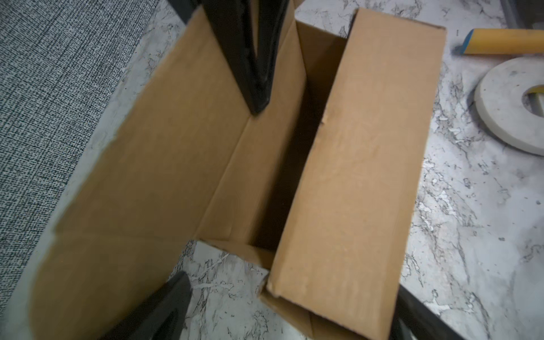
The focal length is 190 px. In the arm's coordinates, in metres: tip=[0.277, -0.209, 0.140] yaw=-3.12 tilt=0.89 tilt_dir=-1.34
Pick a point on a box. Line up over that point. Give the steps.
Box: at (201, 171)
Going straight down, the gripper lands at: (278, 284)
Error right in the image ≈ -0.026 m
Error up in the image ≈ 0.045 m
Image right, in the arm's axes = (cos(yaw), sin(yaw)) = (cos(-3.12), sin(-3.12)) = (-1.000, -0.022)
Image up, in the arm's axes = (-sin(yaw), cos(yaw)) = (0.022, -1.000)
Move = error right × image right + error up × image up = -0.026 × (-1.000, -0.022) + 0.045 × (0.022, -1.000) = (0.027, -0.044) m
Goal = tip + move = (0.277, -0.209) + (0.027, -0.044) = (0.304, -0.253) m
Distance to move = √(0.027² + (-0.044)²) = 0.052 m
Lined up to begin with (within 0.02 m)? 0.052 ≥ 0.02, so no
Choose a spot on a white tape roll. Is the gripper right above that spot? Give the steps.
White tape roll: at (495, 99)
Going straight down, the gripper lands at: (278, 284)
Error right in the image ≈ 0.226 m
Error up in the image ≈ 0.167 m
Image right, in the arm's axes = (cos(yaw), sin(yaw)) = (cos(-3.12), sin(-3.12)) = (-1.000, -0.022)
Image up, in the arm's axes = (-sin(yaw), cos(yaw)) = (0.022, -1.000)
Move = error right × image right + error up × image up = 0.226 × (-1.000, -0.022) + 0.167 × (0.022, -1.000) = (-0.222, -0.172) m
Goal = tip + move = (0.277, -0.209) + (-0.222, -0.172) = (0.055, -0.381) m
Distance to move = √((-0.222)² + (-0.172)²) = 0.281 m
Lined up (within 0.02 m)? 0.281 ≥ 0.02, so no
